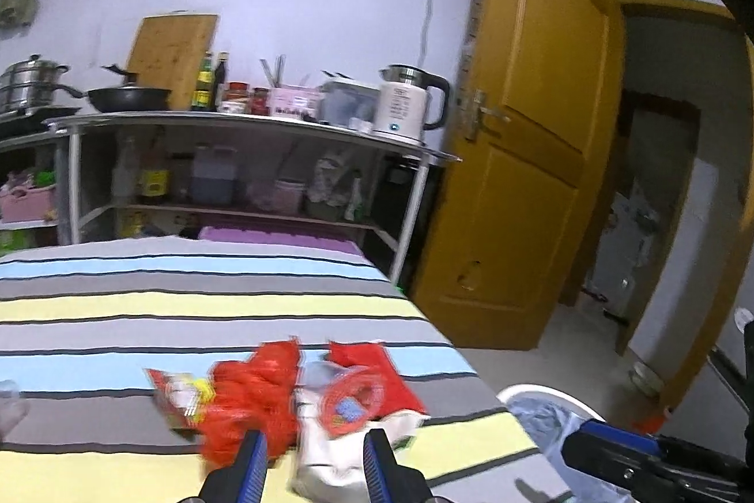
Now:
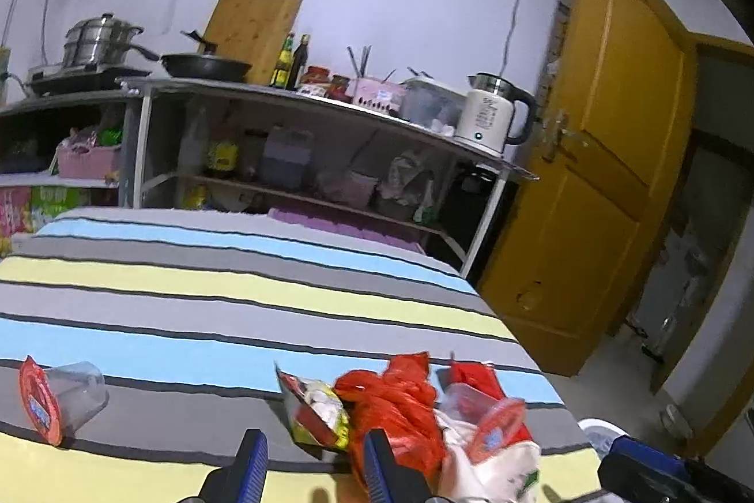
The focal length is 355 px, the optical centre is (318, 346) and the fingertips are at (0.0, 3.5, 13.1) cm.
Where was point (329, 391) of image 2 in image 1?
[194, 381]
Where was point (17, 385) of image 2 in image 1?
out of view
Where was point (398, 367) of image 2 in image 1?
[256, 354]
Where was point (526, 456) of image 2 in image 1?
[404, 425]
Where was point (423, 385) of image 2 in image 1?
[282, 366]
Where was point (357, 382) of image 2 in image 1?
[220, 371]
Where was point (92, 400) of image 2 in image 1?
[16, 411]
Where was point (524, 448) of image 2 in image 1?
[402, 417]
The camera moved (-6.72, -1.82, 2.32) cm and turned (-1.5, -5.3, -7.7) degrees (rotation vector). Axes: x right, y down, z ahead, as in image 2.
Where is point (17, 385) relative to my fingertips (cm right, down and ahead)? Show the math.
In image 1: out of view, so can't triangulate
Depth by eye: about 16.3 cm
Right of the camera: about -19.0 cm
Down from the camera: about 2.5 cm
Offset = (right, down, depth) - fingertips = (-19.0, 2.5, 16.3) - (0.0, 3.5, 13.1) = (-19.0, -1.0, 3.2) cm
Would closing now pinch that exact spot? no
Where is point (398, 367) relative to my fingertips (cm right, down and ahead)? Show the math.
In image 1: (256, 354)
Lens distortion: small
Corrected for the turn = (256, 354) rotated by (1.5, 5.3, 7.7) degrees = (289, 339)
Parallax in x = 289 - 398 = -109 px
Pixels from centre = 289 - 318 = -29 px
Depth = (focal length * move right - pixels from centre * move ahead) / parallax = (355 * (-6.72) - (-29) * 2.32) / (-109) = (-2385.6 - (-67.28)) / (-109) = -2318.32 / (-109) = 21.3 cm
Right of the camera = (x - centre x) * depth / focal length = (398 - 318) * 21.3 / 355 = 4.8 cm
Down from the camera = (y - centre y) * depth / focal length = (367 - 346) * 21.3 / 355 = 1.3 cm
Offset = (right, down, depth) - fingertips = (4.8, 1.3, 21.3) - (0.0, 3.5, 13.1) = (4.8, -2.2, 8.2) cm
Would closing now pinch that exact spot? no
